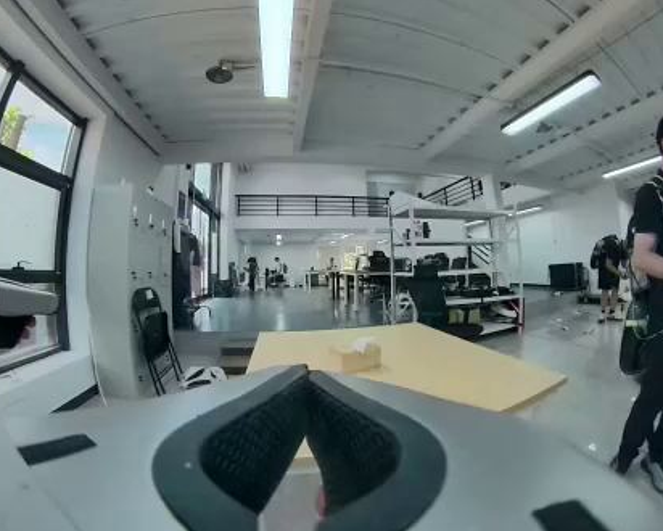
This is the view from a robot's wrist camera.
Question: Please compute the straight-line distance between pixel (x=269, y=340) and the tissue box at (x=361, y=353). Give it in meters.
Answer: 0.60

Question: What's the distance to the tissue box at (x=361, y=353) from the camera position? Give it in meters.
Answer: 0.82

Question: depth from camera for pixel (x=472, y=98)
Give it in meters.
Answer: 2.06

